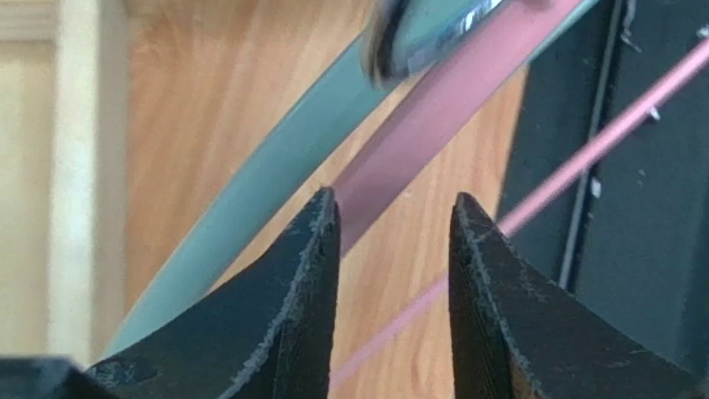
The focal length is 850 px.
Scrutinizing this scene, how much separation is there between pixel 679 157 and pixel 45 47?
278 mm

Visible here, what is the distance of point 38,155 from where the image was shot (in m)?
0.352

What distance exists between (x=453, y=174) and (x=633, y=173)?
0.080 meters

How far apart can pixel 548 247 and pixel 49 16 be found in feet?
0.738

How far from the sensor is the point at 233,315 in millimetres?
94

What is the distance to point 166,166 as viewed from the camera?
1.181 feet

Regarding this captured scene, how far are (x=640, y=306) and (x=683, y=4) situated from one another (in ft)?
0.460

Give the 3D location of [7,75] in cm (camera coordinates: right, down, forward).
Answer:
(-14.4, -5.2, 35.6)

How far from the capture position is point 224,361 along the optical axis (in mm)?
81

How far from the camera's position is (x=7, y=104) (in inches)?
13.96

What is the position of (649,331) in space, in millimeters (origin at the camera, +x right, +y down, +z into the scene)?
(125, 55, 358)

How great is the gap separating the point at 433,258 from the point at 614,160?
0.091 m

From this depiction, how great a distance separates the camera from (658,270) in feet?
1.186

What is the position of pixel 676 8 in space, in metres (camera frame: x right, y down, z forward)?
(0.150, -0.088, 0.379)

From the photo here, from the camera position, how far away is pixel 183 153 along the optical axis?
0.361 metres

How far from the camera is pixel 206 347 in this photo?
86mm

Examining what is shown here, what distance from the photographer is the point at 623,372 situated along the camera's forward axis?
0.259ft
